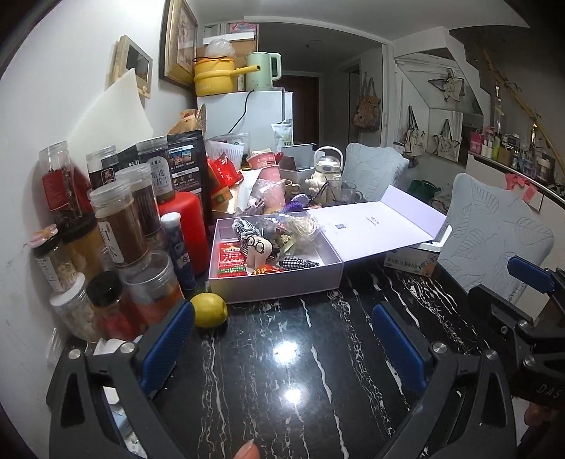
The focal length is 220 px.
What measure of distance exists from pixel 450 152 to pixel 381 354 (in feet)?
8.84

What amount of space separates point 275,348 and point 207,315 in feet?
0.34

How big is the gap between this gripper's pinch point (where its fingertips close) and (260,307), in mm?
229

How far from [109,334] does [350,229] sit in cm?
47.9

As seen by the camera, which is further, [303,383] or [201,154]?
[201,154]

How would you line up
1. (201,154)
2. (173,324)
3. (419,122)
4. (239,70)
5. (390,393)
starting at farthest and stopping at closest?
(419,122) > (239,70) > (201,154) > (390,393) > (173,324)

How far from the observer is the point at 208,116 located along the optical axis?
96.0 cm

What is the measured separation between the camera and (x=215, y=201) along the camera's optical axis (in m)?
0.51

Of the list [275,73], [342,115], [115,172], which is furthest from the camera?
[342,115]

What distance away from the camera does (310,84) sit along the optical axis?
3.20m

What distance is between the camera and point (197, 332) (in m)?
0.29

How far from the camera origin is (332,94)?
3.02 m

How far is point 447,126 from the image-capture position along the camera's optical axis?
1.73m

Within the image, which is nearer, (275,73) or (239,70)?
(239,70)

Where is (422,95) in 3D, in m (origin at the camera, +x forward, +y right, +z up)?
(1.572, 1.514, 1.533)

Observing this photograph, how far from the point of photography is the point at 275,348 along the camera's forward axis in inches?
10.84

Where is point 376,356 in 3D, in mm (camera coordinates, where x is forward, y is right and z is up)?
(252, 135, -166)

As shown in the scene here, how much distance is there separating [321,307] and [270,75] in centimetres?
116.3

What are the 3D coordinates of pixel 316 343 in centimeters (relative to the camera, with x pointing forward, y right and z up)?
(28.1, 5.1, -14.9)

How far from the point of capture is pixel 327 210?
1.723 ft

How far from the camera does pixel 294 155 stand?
0.76m

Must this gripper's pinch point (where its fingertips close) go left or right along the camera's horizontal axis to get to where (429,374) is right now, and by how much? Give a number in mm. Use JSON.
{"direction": "right", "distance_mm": 54}

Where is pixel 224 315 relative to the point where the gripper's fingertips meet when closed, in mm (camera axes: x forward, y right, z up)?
(163, -82, -76)

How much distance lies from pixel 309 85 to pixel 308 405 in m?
4.26

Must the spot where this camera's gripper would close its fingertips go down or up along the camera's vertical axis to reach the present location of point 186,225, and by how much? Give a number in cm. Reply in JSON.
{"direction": "up", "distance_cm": 5.9}

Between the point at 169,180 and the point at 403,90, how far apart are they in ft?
7.62

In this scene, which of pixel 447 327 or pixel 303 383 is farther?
pixel 447 327
